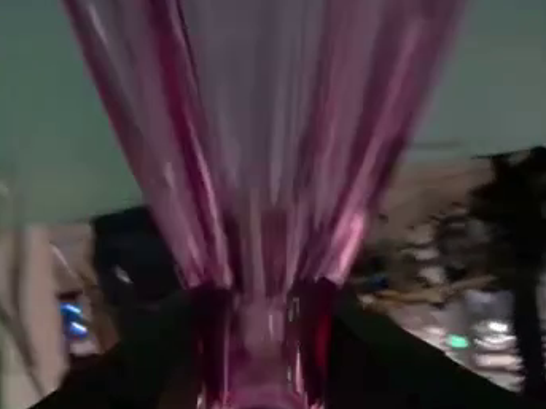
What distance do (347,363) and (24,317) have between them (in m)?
0.34

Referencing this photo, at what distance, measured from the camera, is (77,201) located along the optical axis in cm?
41.8

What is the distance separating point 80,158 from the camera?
34.3 centimetres

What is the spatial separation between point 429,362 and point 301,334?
0.04 m

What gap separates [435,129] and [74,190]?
0.34m

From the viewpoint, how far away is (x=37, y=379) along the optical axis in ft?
1.12

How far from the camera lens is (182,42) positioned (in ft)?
0.29

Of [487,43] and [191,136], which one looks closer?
[191,136]

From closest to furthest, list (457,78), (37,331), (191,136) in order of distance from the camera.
(191,136), (37,331), (457,78)

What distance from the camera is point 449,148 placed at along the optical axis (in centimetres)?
58.9

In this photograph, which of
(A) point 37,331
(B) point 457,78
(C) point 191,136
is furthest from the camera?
(B) point 457,78

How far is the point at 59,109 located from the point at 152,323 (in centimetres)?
22.8

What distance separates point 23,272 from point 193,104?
0.34 m

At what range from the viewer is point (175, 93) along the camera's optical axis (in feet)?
0.30

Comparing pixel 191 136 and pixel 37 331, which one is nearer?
pixel 191 136

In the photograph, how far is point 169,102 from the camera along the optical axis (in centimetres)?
9.1

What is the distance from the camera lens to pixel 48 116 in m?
0.28

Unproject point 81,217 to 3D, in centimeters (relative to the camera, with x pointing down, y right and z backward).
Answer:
(1.2, -17.7, -46.2)

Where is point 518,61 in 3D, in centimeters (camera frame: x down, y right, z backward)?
(-10.5, 17.8, -40.3)

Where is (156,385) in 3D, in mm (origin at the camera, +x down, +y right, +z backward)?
(23, -15, -63)

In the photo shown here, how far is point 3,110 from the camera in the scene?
0.26 metres

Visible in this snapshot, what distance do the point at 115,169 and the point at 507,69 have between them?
306 millimetres
